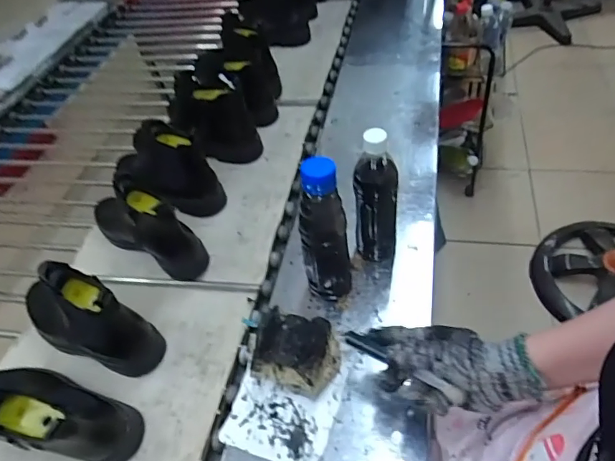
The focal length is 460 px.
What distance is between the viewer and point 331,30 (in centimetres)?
132.2

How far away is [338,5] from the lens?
140.9 centimetres

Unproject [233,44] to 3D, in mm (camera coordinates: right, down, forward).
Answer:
(-151, -385, 964)

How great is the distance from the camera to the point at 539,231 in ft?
5.725

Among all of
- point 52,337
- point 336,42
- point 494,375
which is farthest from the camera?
point 336,42

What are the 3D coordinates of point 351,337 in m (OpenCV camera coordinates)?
(0.051, 0.125, 0.541)

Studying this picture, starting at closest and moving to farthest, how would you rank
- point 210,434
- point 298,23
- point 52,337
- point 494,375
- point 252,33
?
point 494,375
point 210,434
point 52,337
point 252,33
point 298,23

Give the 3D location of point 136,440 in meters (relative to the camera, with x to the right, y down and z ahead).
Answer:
(-0.211, 0.259, 0.579)

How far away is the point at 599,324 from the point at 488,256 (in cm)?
116.8

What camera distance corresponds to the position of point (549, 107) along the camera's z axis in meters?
1.811

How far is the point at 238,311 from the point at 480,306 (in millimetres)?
1040

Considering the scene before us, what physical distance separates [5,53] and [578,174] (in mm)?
1922

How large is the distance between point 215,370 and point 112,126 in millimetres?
699

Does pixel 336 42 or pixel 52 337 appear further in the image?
pixel 336 42

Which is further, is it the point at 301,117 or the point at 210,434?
the point at 301,117

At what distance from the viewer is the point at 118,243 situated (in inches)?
31.60

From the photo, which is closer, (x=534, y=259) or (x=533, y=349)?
(x=533, y=349)

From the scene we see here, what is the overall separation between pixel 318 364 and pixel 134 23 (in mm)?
1383

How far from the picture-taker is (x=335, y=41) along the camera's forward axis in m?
1.323

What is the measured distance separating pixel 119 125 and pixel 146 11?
0.667m

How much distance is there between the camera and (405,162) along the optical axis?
0.846 m

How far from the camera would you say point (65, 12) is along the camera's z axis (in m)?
1.510

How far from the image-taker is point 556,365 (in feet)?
1.372
